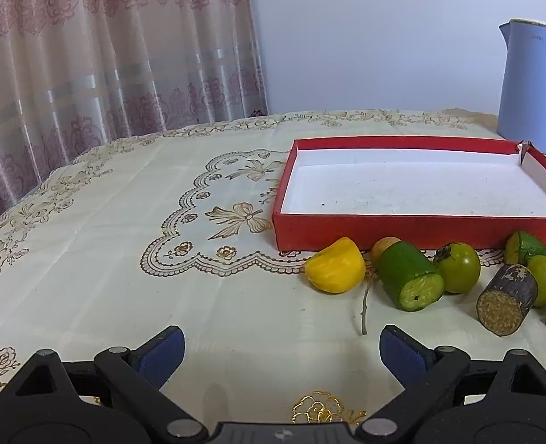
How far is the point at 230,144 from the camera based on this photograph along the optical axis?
0.530 m

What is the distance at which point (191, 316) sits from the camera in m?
0.214

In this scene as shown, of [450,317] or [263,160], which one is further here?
[263,160]

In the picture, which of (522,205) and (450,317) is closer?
(450,317)

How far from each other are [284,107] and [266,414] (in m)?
1.345

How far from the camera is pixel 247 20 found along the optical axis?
1.191m

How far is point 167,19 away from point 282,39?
485 millimetres

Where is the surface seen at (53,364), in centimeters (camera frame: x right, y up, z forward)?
(-6.5, -4.0, 7.5)

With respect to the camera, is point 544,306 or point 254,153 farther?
point 254,153

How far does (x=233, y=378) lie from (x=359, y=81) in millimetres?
1217

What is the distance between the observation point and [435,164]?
374mm

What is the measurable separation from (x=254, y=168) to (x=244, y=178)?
2.9 centimetres

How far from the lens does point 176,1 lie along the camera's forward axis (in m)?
0.905

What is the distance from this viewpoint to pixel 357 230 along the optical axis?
0.801 feet

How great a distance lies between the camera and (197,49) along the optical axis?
108.2 cm

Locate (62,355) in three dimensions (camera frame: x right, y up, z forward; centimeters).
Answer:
(-15.2, -9.1, 18.8)

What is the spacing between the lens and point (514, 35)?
15.07 inches
